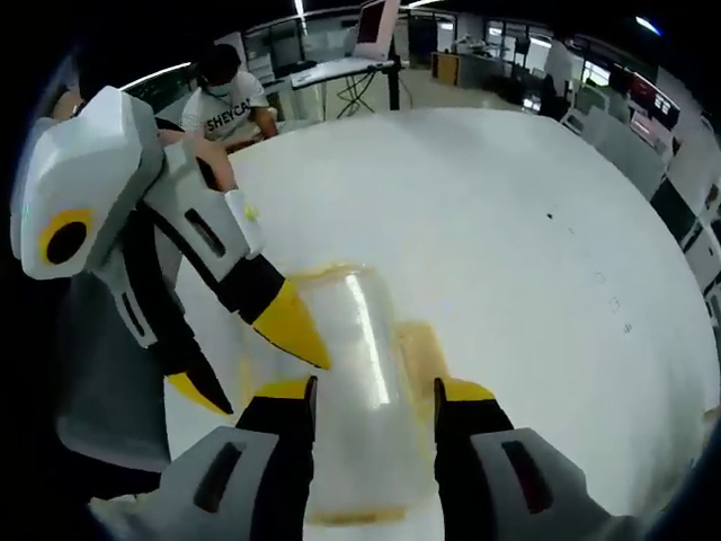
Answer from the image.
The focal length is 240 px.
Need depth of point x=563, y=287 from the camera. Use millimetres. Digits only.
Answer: 217
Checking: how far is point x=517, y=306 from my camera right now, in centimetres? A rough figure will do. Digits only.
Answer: 21
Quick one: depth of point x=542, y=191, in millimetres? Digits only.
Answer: 317
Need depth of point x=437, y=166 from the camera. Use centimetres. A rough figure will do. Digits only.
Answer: 36
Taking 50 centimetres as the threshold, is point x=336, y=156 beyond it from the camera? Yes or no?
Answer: no
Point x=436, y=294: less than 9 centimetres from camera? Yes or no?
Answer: no
